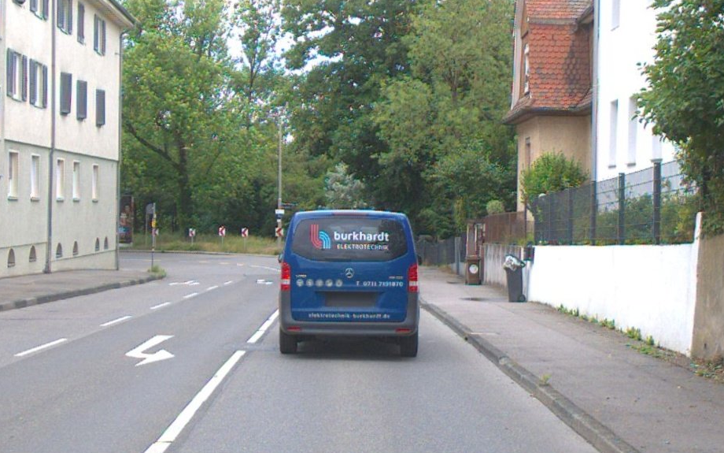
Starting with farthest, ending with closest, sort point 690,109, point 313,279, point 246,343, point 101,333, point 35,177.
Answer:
point 35,177, point 101,333, point 246,343, point 313,279, point 690,109

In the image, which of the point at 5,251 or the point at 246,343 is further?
the point at 5,251

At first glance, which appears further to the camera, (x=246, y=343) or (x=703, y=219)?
(x=246, y=343)

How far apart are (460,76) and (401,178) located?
31.3 ft

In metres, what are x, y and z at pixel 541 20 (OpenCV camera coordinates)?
(5.48, -5.99, 39.08)

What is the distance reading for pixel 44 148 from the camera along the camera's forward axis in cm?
4364

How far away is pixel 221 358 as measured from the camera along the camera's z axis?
53.3 feet

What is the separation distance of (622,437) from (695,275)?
707 cm

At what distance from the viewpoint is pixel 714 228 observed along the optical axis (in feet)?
51.6

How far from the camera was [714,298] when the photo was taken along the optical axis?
51.3ft

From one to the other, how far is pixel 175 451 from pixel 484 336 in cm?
1051

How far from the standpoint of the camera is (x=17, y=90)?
40455mm

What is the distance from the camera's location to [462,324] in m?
21.8

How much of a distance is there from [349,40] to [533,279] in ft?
113

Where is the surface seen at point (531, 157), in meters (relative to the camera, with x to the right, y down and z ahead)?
(5.48, -2.11, 41.24)

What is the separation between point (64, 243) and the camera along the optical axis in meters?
47.2

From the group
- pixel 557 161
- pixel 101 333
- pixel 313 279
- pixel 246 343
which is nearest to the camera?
pixel 313 279

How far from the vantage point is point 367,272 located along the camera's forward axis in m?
15.8

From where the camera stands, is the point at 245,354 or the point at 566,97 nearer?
the point at 245,354

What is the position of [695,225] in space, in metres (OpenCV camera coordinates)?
(4.49, -0.01, 17.24)

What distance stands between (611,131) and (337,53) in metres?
35.9

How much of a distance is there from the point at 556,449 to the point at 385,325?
6.30m

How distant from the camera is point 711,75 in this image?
13071mm
